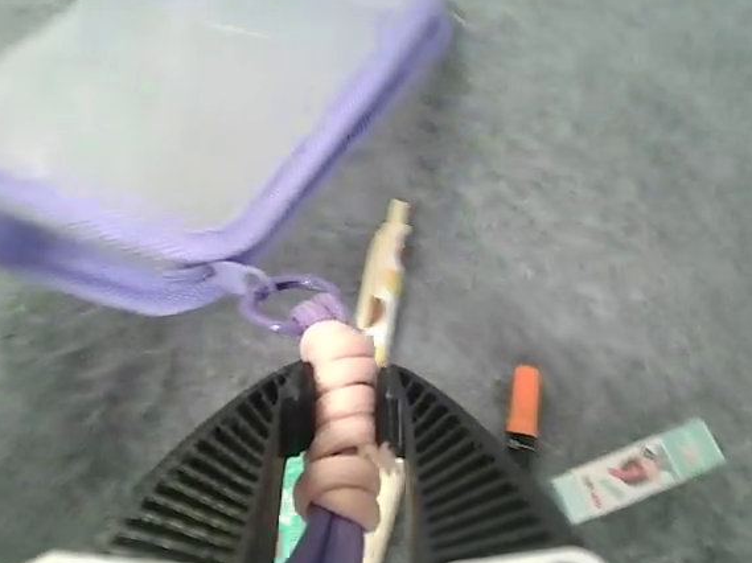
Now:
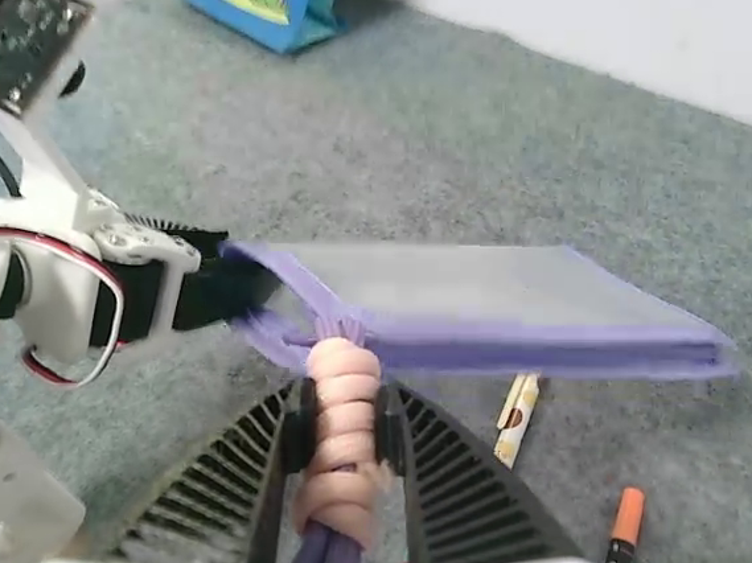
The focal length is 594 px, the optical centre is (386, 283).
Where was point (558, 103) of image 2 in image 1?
out of view
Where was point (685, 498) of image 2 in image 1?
[584, 358]
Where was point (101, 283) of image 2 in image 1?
out of view
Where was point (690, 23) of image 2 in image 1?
out of view
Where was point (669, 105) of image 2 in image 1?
out of view
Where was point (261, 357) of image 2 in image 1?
[31, 302]
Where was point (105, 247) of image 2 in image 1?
out of view
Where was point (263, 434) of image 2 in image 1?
on the gripper
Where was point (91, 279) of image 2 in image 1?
out of view
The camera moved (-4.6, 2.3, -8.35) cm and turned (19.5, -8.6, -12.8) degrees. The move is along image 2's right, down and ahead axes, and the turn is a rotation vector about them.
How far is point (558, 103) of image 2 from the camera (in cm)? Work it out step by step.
In image 1: out of view, so can't triangulate
Depth ≈ 49.1 cm
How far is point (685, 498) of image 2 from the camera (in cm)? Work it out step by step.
In image 1: (584, 358)
Lens distortion: small
With the camera's turn undone = (584, 358) rotated by (-19.5, 8.6, 12.8) degrees = (671, 659)
Parallax in y = 659 - 498 = 161 px
Pixels from centre = 659 - 283 = 376 px
Depth = (focal length * move down - pixels from centre * move ahead) / parallax = (594 * 2.3 - 376 * (-8.35)) / 161 = (1366.2 - (-3139.6)) / 161 = 4505.8 / 161 = 28.0 cm
